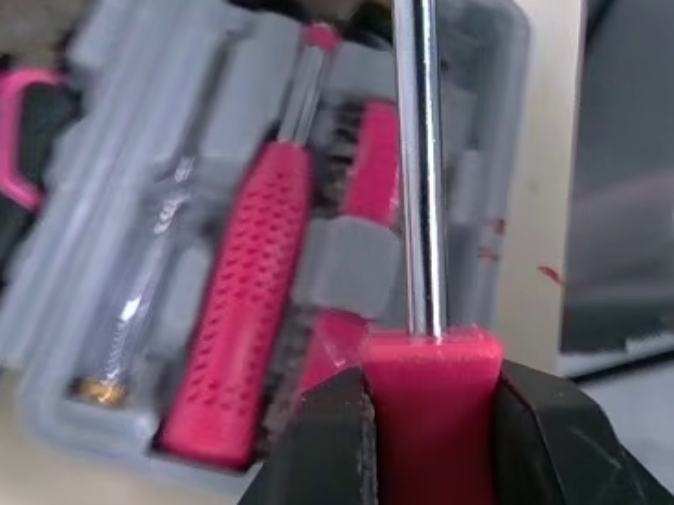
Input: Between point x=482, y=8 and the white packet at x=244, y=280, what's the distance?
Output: No white packet in view, so I can't say.
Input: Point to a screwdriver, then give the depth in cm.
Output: x=417, y=151, 9.4 cm
